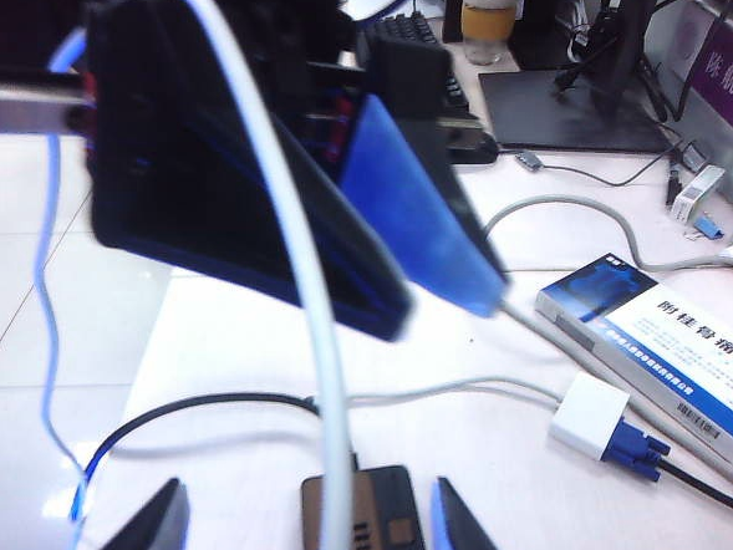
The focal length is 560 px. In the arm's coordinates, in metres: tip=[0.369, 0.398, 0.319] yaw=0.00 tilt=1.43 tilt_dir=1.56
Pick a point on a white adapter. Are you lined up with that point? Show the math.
White adapter: pixel (592, 417)
Going straight down, the gripper lands: below the image
Error right in the image ≈ 0.183 m
Error up in the image ≈ 0.202 m
Image right, in the arm's axes = (cos(yaw), sin(yaw)) = (cos(0.00), sin(0.00)) = (1.000, 0.000)
Image up, in the arm's axes = (-sin(yaw), cos(yaw)) = (0.000, 1.000)
Move = error right × image right + error up × image up = 0.183 × (1.000, 0.000) + 0.202 × (0.000, 1.000) = (0.183, 0.202) m
Goal = tip + move = (0.369, 0.398) + (0.183, 0.202) = (0.552, 0.600) m
Length of the move = √(0.183² + 0.202²) = 0.273 m
Lined up (within 0.02 m)? 0.273 ≥ 0.02, so no
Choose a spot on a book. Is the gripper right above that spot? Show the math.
Book: pixel (667, 347)
Going straight down, the gripper lands: below the image
Error right in the image ≈ 0.257 m
Error up in the image ≈ 0.262 m
Image right, in the arm's axes = (cos(yaw), sin(yaw)) = (cos(0.00), sin(0.00)) = (1.000, 0.000)
Image up, in the arm's axes = (-sin(yaw), cos(yaw)) = (0.000, 1.000)
Move = error right × image right + error up × image up = 0.257 × (1.000, 0.000) + 0.262 × (0.000, 1.000) = (0.257, 0.262) m
Goal = tip + move = (0.369, 0.398) + (0.257, 0.262) = (0.626, 0.660) m
Length of the move = √(0.257² + 0.262²) = 0.367 m
Lined up (within 0.02 m)? 0.367 ≥ 0.02, so no
